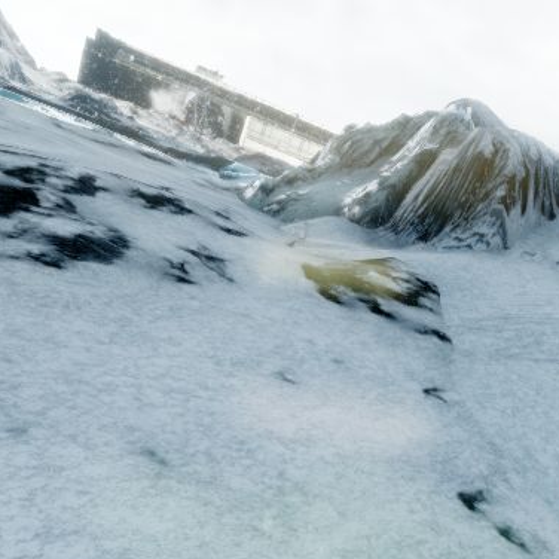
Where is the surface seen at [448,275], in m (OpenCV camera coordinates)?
(2.35, -0.04, 6.42)

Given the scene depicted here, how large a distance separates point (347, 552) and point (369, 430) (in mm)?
1005

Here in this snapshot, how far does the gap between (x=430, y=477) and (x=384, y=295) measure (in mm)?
3006

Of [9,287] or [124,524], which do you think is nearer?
[124,524]

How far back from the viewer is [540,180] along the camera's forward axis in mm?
8522

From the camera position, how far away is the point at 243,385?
8.76 ft

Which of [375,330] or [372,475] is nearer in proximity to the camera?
[372,475]

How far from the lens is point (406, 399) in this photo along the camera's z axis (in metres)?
3.09

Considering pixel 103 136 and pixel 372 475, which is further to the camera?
pixel 103 136

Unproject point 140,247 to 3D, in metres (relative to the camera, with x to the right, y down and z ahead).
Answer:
(-1.09, -0.23, 4.02)

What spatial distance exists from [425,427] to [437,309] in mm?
2696

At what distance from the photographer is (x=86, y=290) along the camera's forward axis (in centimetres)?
310

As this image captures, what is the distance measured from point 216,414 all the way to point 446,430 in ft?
4.79

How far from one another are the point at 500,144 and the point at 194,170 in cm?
917

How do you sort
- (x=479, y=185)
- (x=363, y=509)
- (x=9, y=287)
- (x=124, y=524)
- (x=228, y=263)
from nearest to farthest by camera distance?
1. (x=124, y=524)
2. (x=363, y=509)
3. (x=9, y=287)
4. (x=228, y=263)
5. (x=479, y=185)

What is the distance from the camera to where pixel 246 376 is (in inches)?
110

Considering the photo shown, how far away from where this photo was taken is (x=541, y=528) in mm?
2014

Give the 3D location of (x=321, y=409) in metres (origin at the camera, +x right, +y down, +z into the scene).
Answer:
(0.25, 0.75, 2.66)

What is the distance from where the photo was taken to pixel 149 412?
213cm

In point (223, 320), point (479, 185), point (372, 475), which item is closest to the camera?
point (372, 475)

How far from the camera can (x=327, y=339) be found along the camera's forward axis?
147 inches

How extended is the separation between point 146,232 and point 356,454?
2906mm

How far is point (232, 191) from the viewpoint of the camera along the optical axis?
14.2m
